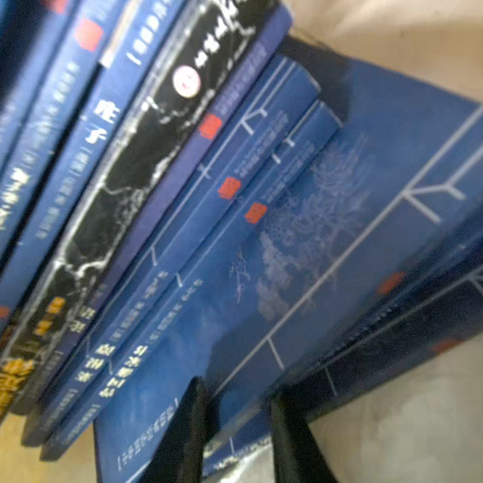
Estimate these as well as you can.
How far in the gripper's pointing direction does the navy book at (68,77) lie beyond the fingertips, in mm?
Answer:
23 mm
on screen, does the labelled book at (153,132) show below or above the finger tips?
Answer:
above
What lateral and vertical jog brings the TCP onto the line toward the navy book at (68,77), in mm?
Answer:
left 47 mm / up 89 mm
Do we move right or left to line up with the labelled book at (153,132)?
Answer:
left
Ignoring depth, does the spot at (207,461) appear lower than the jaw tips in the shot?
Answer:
yes
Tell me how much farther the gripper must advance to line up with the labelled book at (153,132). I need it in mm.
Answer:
25 mm
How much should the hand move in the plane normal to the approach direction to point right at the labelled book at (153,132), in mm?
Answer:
left 26 mm / up 76 mm
